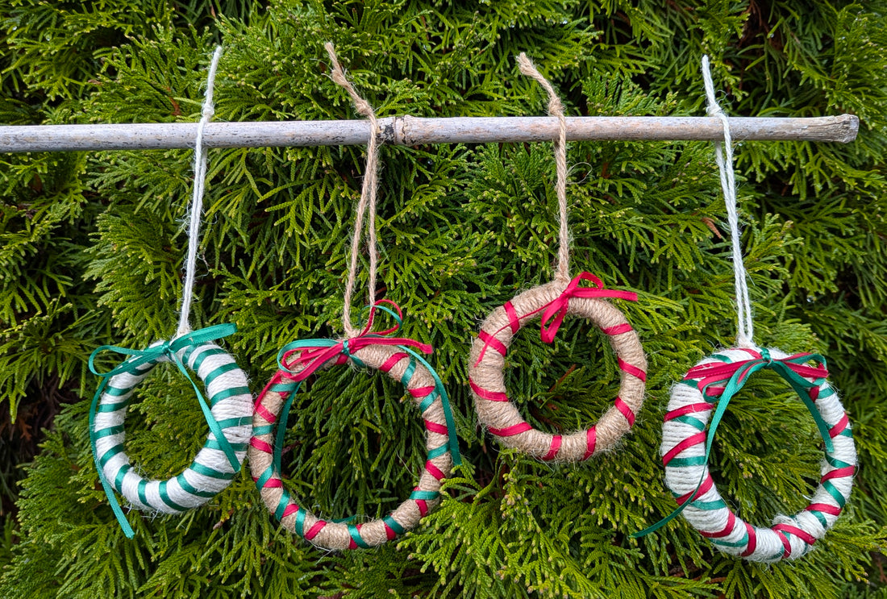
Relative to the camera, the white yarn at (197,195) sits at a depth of 12.3 in.
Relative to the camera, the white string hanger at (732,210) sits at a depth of 12.4 in.
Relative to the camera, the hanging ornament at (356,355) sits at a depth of 12.2 in.
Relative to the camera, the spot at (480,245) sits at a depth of 14.5 in.
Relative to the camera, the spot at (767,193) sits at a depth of 17.1 in.
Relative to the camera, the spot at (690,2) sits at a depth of 16.7 in.
